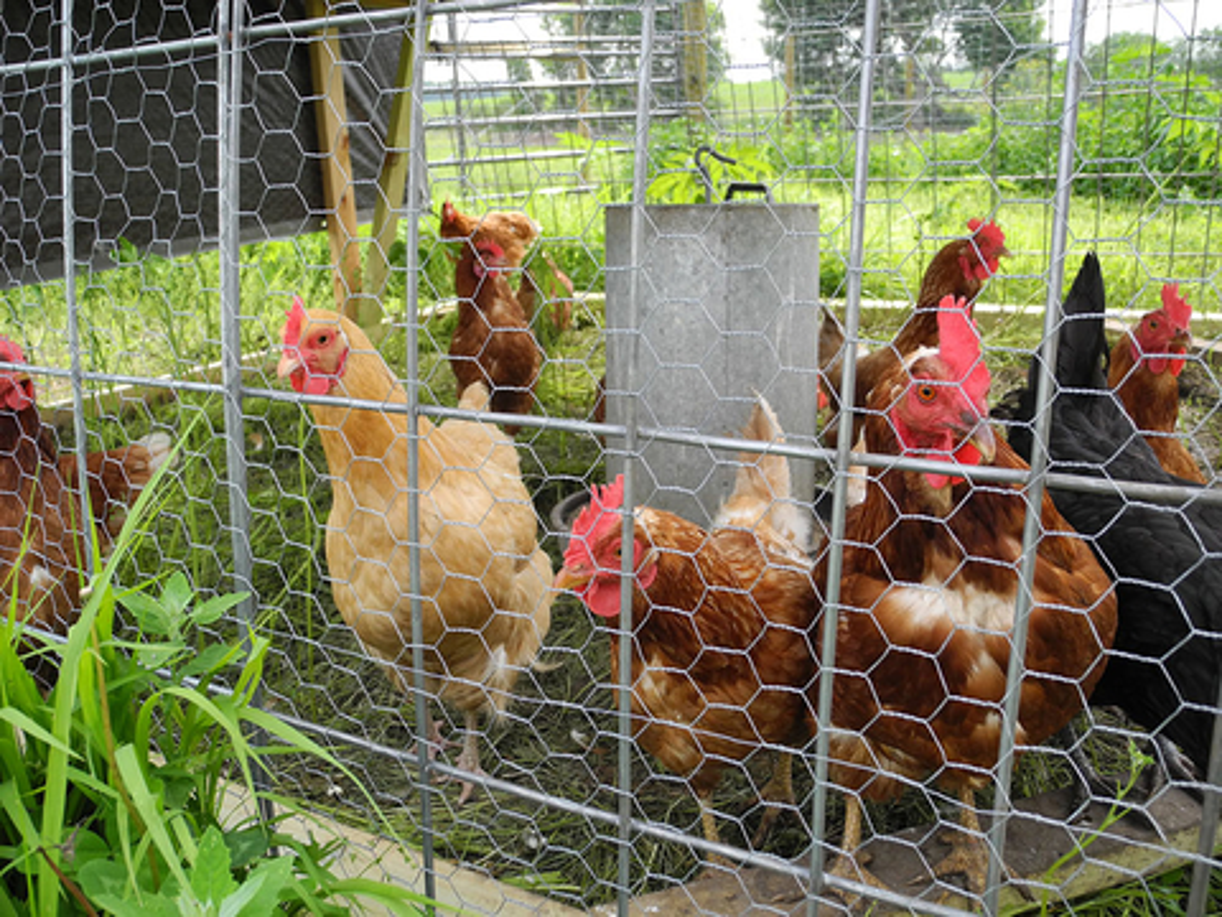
<question>What's the biggest dimension of the buff colored chicken at (451, 528)?</question>
<answer>431 millimeters</answer>
<question>width of the buff colored chicken at (451, 528)?</question>
<answer>175 millimeters</answer>
<question>How much distance separates the camera from the buff colored chicken at (451, 528)?</question>
<answer>976 millimeters</answer>
